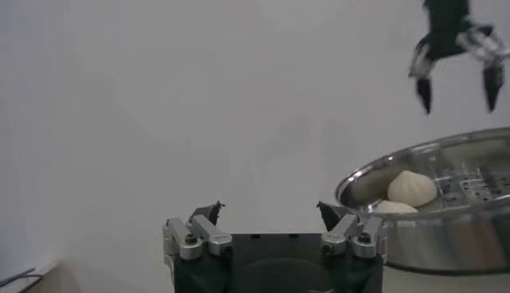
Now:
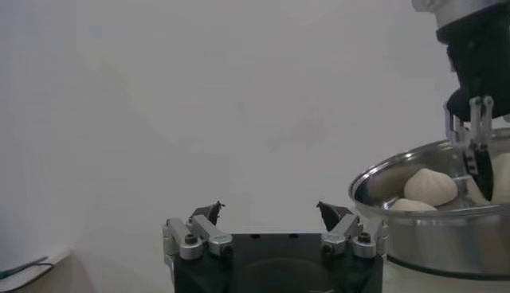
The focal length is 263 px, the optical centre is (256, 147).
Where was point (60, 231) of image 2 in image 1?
[48, 241]
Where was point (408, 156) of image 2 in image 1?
[390, 159]
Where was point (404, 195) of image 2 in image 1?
[387, 197]
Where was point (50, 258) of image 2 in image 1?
[38, 269]
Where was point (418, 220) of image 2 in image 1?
[399, 222]
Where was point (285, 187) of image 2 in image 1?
[275, 191]
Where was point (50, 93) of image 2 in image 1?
[36, 102]
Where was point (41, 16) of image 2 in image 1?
[26, 24]
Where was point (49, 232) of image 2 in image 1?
[37, 243]
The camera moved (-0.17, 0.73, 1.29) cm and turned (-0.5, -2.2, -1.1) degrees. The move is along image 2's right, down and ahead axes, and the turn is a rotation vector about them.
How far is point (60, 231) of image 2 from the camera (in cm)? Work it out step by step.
Match in image 1: (48, 241)
Lens distortion: small
With the camera's turn undone = (48, 241) rotated by (0.5, 2.2, 1.1) degrees = (63, 232)
Parallax in x = 63 - 60 = 3 px, too small to triangulate
Estimated depth ≈ 65.5 cm
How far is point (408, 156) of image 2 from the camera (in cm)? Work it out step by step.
Match in image 1: (390, 159)
Lens distortion: small
With the camera's turn undone = (390, 159) rotated by (0.5, 2.2, 1.1) degrees = (403, 160)
Parallax in x = 403 - 408 = -5 px, too small to triangulate
Estimated depth ≈ 46.9 cm
